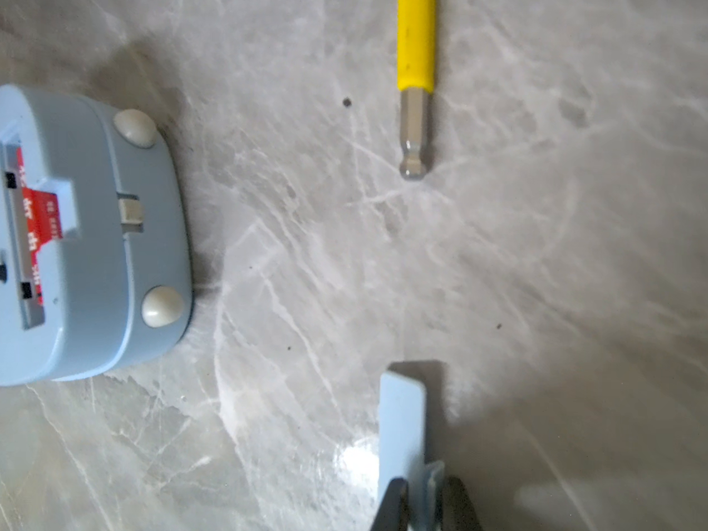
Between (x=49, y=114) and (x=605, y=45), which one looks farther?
(x=49, y=114)

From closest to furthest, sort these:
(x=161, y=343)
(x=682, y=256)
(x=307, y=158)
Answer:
(x=682, y=256) < (x=307, y=158) < (x=161, y=343)

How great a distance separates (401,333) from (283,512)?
76 mm

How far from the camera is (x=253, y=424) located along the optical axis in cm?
13.7

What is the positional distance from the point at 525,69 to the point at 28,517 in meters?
0.34

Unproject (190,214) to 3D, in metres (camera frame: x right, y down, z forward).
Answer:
(-0.059, -0.017, 0.155)

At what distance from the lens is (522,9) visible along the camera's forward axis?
0.268 ft

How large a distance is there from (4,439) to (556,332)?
1.095 ft

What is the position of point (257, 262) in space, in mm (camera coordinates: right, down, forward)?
(-31, 0, 134)

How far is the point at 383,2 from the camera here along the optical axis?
104 millimetres

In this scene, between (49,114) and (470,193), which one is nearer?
(470,193)

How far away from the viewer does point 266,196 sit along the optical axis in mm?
131

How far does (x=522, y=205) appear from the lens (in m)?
0.08

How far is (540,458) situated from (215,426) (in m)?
0.12

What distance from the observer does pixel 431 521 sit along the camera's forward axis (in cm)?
9.0

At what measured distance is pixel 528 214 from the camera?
81 mm

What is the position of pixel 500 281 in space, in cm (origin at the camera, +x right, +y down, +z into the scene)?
(3.5, 0.4, 8.5)

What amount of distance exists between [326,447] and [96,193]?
4.06 inches

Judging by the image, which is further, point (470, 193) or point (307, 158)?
point (307, 158)

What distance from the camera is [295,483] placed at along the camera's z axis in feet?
0.41

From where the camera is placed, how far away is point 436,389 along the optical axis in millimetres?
95

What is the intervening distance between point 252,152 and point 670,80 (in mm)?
117

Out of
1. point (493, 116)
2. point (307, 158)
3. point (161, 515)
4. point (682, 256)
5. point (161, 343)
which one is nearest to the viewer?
point (682, 256)
